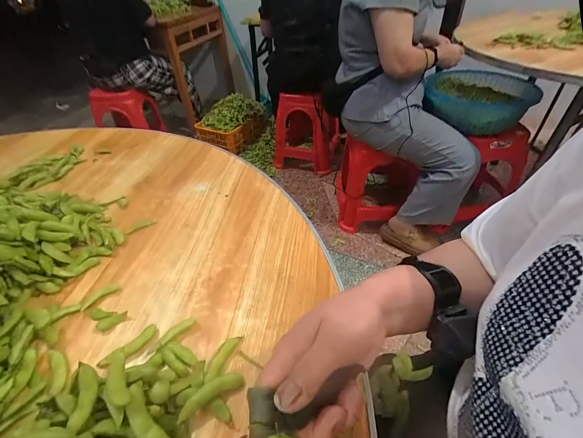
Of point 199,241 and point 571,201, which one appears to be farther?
point 199,241

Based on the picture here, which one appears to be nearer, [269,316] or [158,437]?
[158,437]

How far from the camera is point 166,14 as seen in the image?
169.6 cm

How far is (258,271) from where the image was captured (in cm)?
37.4

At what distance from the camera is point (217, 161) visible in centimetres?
56.9

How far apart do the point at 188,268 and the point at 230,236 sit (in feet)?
0.235

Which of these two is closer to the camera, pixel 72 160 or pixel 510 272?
pixel 510 272

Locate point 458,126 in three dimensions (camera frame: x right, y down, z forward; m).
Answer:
(0.655, -0.363, 1.167)

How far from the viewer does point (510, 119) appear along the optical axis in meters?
1.174

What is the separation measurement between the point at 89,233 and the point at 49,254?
5.5cm

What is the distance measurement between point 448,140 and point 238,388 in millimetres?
1069

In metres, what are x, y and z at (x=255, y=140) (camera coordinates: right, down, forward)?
(-0.235, -0.506, 1.931)

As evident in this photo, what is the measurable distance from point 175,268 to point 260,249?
0.364ft

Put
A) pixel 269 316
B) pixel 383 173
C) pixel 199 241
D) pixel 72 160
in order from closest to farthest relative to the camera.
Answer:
pixel 269 316
pixel 199 241
pixel 72 160
pixel 383 173

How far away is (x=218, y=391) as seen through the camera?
0.264 meters

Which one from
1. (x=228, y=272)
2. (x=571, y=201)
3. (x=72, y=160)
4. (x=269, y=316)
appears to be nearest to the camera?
(x=571, y=201)

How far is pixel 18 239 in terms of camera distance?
1.161 feet

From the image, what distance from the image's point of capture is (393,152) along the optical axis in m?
1.082

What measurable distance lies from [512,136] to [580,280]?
1.256 m

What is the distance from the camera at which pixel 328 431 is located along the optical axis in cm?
19.0

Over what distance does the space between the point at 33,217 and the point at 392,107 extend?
40.50 inches

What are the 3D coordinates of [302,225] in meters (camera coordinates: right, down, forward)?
(0.016, 0.010, 0.428)

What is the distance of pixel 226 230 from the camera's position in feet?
1.416
